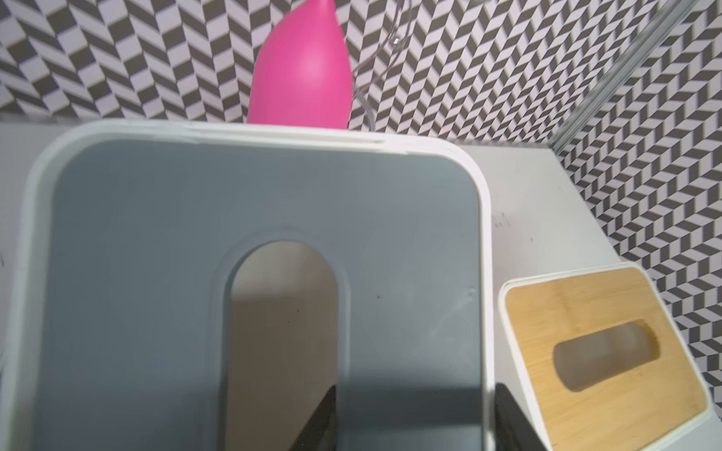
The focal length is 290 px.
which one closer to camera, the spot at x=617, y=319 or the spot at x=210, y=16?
the spot at x=617, y=319
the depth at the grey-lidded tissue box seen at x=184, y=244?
approximately 8.7 cm
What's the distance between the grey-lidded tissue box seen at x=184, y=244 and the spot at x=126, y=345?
approximately 2.9 cm
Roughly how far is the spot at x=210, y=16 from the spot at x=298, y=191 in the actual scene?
approximately 41.2 cm
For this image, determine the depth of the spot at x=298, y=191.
approximately 8.6 cm
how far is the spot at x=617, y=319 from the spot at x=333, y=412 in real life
approximately 25.1 cm
